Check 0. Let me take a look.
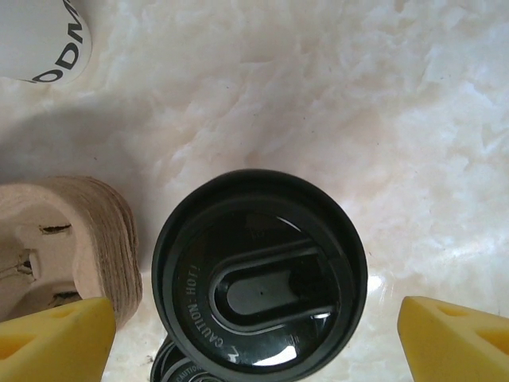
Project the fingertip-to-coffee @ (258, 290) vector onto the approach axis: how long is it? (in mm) 18 millimeters.
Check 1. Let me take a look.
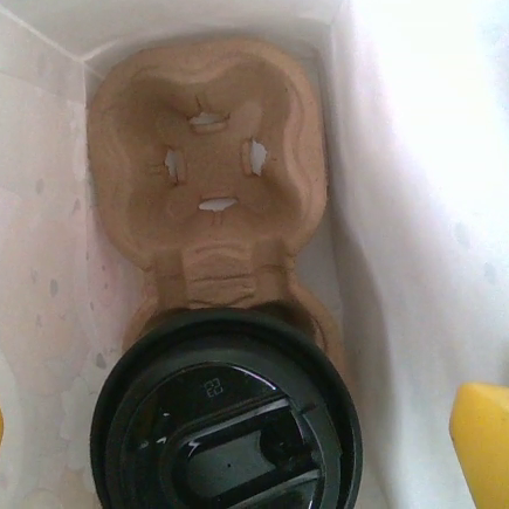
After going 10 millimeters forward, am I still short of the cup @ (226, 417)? Yes.
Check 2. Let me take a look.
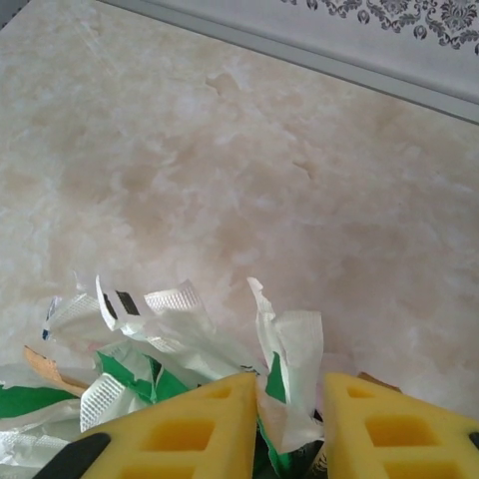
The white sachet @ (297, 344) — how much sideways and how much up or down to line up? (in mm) 2 millimeters to the right, 1 millimeter up.
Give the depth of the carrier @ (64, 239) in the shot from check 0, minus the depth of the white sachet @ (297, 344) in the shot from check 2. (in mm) 95 millimeters.
